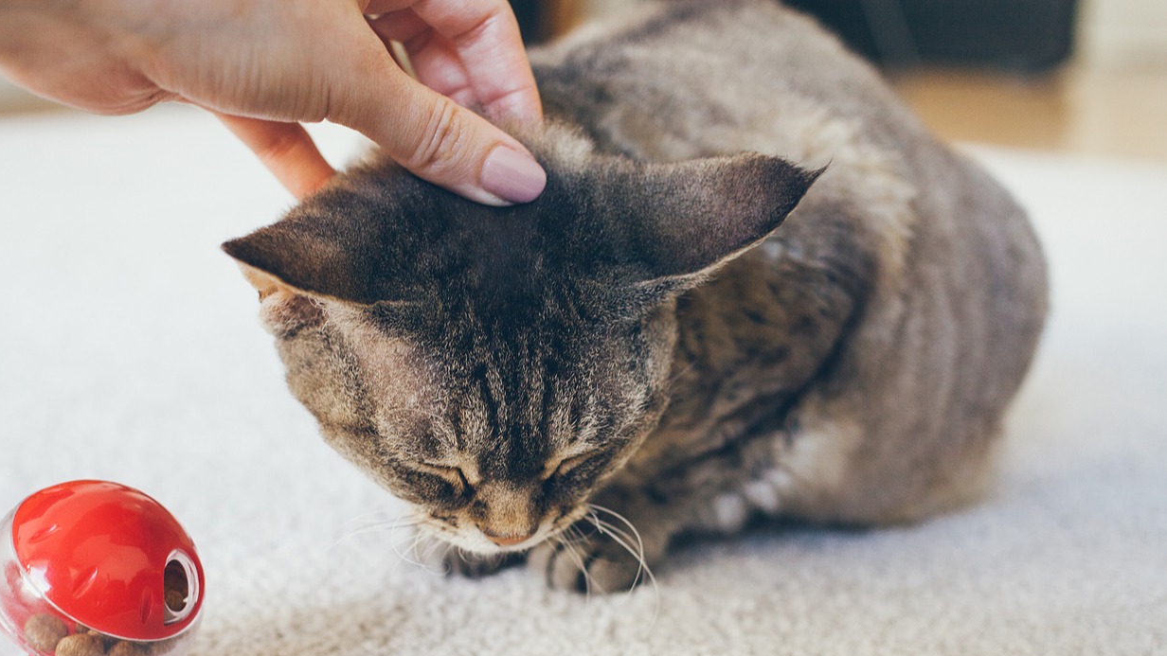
How long do you think the red plastic dome at column 110, row 559 is?
2 in or so.
What's the camera depth reading for the red plastic dome at column 110, row 559?
The red plastic dome at column 110, row 559 sits about 16 in away.
